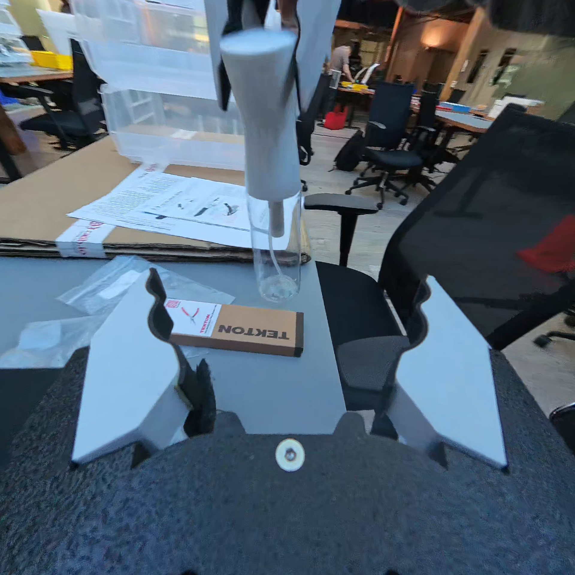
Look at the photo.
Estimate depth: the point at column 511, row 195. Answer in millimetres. Somewhere near 502 millimetres.
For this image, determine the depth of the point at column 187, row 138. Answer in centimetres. That's 65.7 centimetres.
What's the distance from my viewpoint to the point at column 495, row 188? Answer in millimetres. That's 538 millimetres.
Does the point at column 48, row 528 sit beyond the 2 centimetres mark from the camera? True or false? true
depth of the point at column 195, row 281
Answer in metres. It's about 0.425 metres away.
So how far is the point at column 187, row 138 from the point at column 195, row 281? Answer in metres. My estimate is 0.472 metres.
